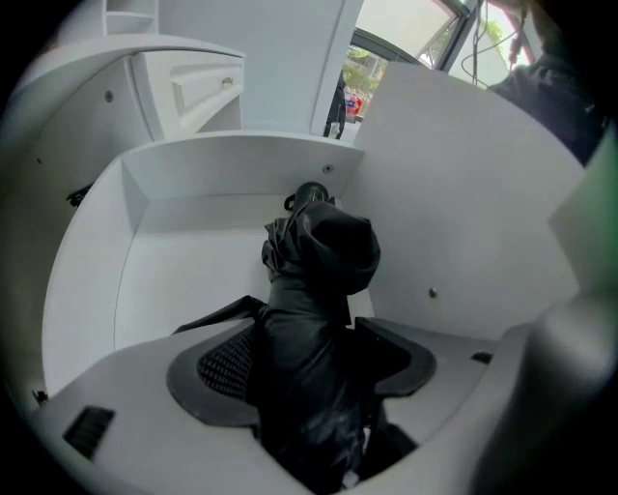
Q1. What is the distance between the camera and the surface at (286, 281)?
[A] 5.1 centimetres [B] 10.5 centimetres [C] 7.3 centimetres
A1. [B]

Q2. Estimate the camera's range to the surface at (406, 230).
[A] 11.3 centimetres [B] 6.7 centimetres
A2. [A]

Q3. depth from camera for the surface at (436, 181)
[A] 8.3 centimetres [B] 4.1 centimetres
A3. [A]

Q4. Is the surface at (380, 300) or the surface at (276, 270) the nearer one?
[A] the surface at (276, 270) [B] the surface at (380, 300)
A4. [A]

Q5. Please report the distance between the lens and the surface at (239, 162).
[A] 43.9 centimetres [B] 20.0 centimetres [C] 29.7 centimetres [D] 13.5 centimetres
A5. [D]

Q6. How far is the surface at (210, 164) from where the picture was taken?
[A] 96.5 centimetres [B] 49.2 centimetres [C] 12.8 centimetres [D] 25.1 centimetres
A6. [C]

